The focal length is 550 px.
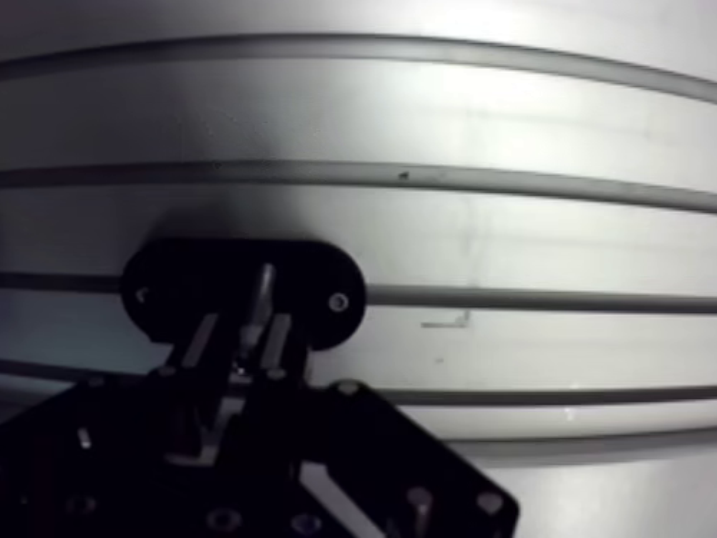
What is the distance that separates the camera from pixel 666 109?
198 millimetres

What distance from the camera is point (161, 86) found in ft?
0.655

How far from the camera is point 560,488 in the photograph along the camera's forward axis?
24.9cm

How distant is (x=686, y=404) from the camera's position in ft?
0.811

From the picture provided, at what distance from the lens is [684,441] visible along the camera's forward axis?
24.8 centimetres

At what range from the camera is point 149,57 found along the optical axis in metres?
0.199

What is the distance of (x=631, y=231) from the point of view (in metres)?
0.216

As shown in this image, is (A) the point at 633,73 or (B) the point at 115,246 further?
(B) the point at 115,246

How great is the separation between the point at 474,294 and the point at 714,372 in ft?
0.476

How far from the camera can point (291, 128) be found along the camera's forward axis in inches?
8.08

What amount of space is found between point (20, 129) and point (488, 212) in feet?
0.674

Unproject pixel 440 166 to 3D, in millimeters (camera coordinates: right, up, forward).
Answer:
(32, 40, 211)

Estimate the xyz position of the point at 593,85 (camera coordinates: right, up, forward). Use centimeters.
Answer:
(9.4, 7.4, 19.7)

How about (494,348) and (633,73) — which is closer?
(633,73)

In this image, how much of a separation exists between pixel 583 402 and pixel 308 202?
0.533ft

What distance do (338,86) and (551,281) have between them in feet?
0.390

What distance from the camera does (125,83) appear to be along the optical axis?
19.9 centimetres

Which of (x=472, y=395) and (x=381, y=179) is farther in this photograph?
(x=472, y=395)

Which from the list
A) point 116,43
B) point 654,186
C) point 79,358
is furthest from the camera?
point 79,358

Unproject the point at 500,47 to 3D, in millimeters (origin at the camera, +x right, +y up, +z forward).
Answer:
(56, 87, 199)

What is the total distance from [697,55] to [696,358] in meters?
0.147

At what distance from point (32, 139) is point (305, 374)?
0.544 ft

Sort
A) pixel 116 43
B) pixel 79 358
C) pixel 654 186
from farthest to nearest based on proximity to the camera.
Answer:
pixel 79 358 > pixel 654 186 > pixel 116 43
